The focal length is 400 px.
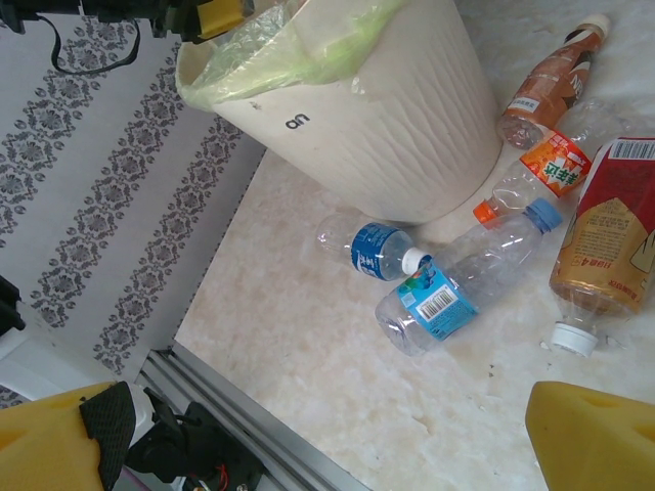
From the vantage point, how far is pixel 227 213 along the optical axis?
0.880 m

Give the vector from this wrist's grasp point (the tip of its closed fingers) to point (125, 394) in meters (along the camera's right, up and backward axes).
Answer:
(-0.047, 0.002, 0.001)

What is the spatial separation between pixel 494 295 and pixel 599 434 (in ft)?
1.142

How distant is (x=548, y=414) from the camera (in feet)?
0.281

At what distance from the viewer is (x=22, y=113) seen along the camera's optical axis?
616 millimetres

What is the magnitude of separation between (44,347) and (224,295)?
14.17 inches

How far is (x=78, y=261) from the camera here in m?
0.699

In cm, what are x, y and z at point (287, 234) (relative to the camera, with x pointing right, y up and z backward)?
(-6.8, 2.5, -67.9)

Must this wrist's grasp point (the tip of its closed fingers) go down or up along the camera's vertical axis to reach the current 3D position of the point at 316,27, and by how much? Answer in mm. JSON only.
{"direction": "up", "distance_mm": 189}

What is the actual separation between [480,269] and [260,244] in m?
0.423

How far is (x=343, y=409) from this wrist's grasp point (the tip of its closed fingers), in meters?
0.406

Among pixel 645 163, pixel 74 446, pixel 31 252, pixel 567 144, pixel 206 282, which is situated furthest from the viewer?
pixel 206 282

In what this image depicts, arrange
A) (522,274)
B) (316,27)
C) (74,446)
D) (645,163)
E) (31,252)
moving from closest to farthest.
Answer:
1. (74,446)
2. (316,27)
3. (645,163)
4. (522,274)
5. (31,252)

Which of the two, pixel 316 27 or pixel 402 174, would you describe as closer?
pixel 316 27

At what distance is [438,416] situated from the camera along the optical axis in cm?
39.7

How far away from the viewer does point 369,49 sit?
0.299m

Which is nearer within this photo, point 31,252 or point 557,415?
point 557,415

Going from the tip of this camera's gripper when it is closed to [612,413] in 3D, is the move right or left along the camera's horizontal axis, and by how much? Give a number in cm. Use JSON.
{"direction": "right", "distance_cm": 5.1}

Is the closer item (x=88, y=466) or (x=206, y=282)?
(x=88, y=466)

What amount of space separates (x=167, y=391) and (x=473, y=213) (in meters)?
0.599

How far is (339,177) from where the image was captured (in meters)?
0.416

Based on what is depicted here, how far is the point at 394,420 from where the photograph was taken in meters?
0.424

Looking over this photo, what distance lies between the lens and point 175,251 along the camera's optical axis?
32.06 inches

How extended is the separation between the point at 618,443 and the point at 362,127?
321 millimetres

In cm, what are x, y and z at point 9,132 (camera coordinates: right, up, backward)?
(-48.7, 18.0, -60.9)

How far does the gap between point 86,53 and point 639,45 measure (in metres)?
0.775

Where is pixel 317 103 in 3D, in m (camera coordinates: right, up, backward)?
(-0.008, 0.118, -0.325)
